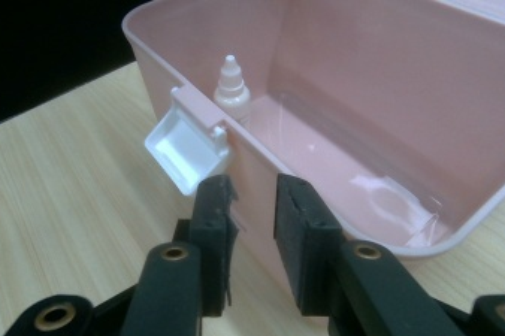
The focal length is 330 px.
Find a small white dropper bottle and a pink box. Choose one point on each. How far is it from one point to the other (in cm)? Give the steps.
Small white dropper bottle: pixel (232, 94), depth ≈ 25.8 cm
Pink box: pixel (393, 82), depth ≈ 24.0 cm
Gap across the image ≈ 12.0 cm
Depth gap = 25.8 - 24.0 = 1.8 cm
Distance = sqrt(gap across the image^2 + depth gap^2) = sqrt(12.0^2 + 1.8^2) = 12.1 cm
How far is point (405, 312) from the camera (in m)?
0.052
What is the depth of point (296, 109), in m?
0.321
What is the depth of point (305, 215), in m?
0.077
